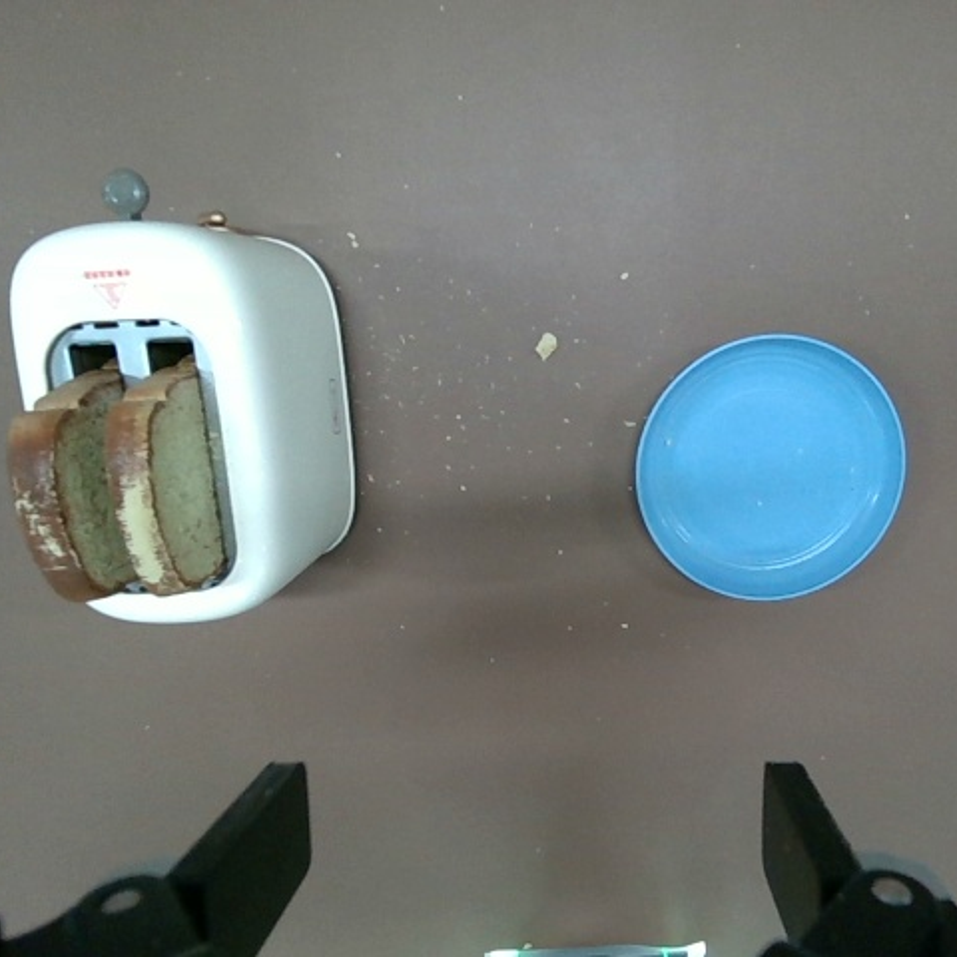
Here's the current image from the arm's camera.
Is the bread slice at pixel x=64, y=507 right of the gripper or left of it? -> Left
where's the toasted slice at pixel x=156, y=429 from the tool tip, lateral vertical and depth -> Left by 19.2 cm, up by 7.2 cm, forward by 20.3 cm
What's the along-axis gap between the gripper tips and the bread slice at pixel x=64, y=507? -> Around 19.4 cm
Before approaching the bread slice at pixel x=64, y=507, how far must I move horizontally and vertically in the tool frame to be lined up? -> Left by 23.2 cm, up by 3.6 cm
